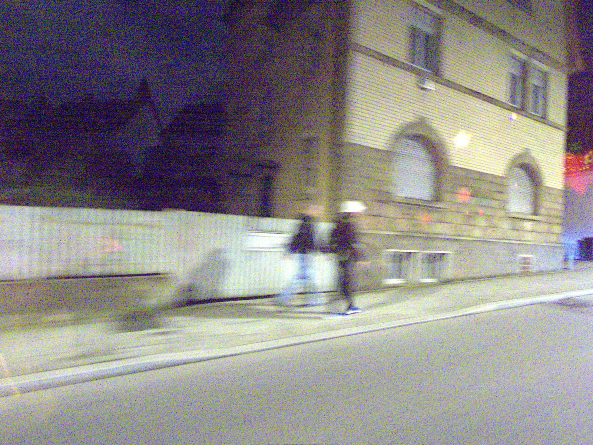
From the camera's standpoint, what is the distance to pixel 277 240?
243 inches

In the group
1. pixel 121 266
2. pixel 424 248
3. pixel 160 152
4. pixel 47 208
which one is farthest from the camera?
pixel 160 152

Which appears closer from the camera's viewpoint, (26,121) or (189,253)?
(189,253)

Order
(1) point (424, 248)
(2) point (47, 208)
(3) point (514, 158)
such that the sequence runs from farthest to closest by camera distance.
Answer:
(3) point (514, 158)
(1) point (424, 248)
(2) point (47, 208)

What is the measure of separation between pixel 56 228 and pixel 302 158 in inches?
236

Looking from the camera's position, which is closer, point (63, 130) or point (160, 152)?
point (160, 152)

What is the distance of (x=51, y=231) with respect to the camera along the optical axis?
5.51 meters

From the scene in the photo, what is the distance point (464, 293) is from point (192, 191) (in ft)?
45.9

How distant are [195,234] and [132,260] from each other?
1.06 meters

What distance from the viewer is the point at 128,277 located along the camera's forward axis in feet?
17.9

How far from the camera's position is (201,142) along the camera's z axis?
33838 mm

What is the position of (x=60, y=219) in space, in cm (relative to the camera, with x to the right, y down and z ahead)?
(-334, -4, 517)

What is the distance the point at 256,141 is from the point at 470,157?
6340mm

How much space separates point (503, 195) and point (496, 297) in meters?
4.91

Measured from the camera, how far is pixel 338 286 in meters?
5.58

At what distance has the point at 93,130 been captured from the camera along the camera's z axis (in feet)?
120

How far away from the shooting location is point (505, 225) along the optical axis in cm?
1085

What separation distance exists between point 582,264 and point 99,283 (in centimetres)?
1559

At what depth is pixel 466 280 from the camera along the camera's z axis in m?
9.19

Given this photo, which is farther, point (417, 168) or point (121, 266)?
point (417, 168)

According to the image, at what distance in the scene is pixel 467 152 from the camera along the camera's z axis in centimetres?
991

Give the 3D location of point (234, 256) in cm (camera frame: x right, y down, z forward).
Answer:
(-110, 58, 648)

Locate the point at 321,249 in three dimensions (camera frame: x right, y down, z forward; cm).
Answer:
(38, 39, 551)
